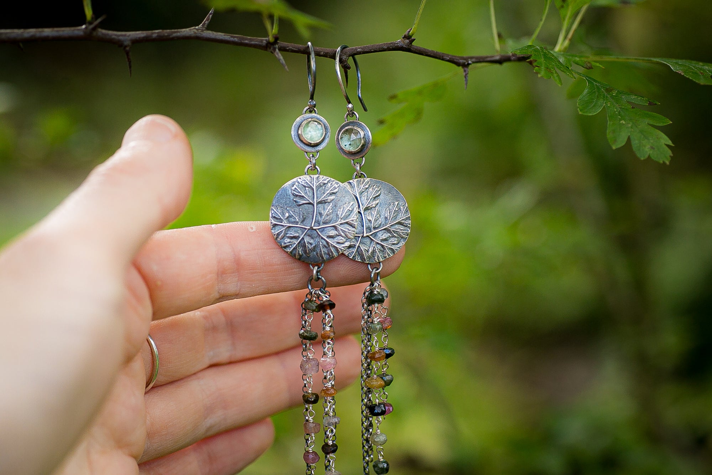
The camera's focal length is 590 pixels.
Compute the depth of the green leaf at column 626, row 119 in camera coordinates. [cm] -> 14.3
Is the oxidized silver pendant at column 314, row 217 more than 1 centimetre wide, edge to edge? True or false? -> true
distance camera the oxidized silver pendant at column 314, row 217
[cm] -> 16.8
